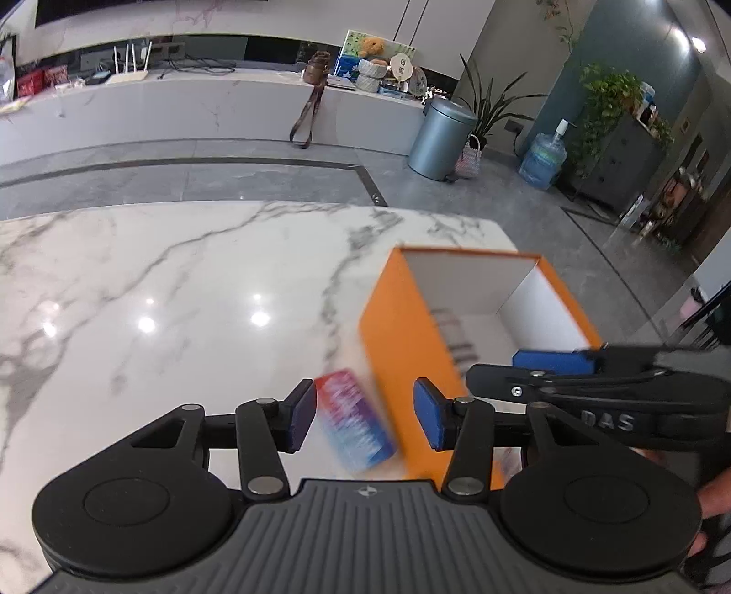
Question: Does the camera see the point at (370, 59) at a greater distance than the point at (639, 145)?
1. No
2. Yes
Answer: 1.

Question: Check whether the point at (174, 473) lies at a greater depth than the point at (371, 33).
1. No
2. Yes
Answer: 1.

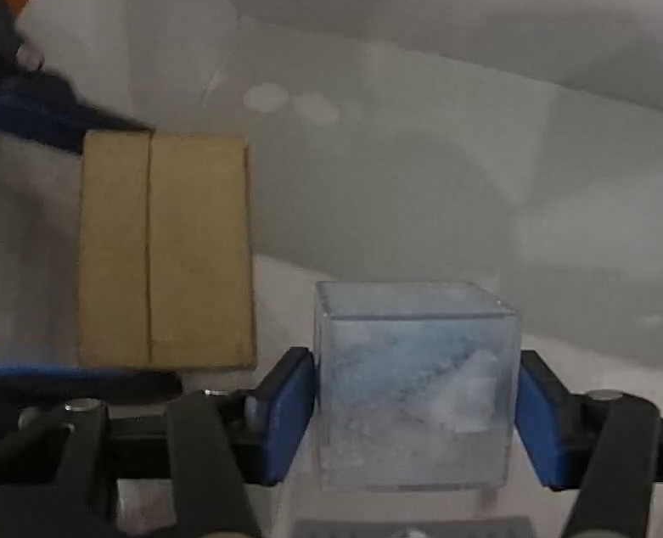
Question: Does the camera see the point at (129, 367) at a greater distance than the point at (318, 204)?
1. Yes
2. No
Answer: 2.

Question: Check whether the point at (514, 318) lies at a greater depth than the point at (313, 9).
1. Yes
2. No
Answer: 2.

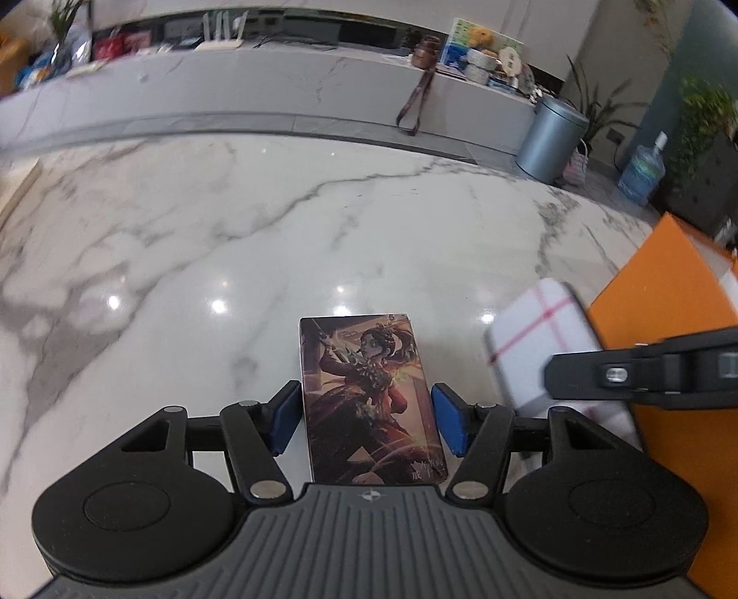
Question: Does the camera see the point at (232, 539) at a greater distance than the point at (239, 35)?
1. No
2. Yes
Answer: 1.

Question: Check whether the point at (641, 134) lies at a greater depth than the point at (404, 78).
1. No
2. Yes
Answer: 2.

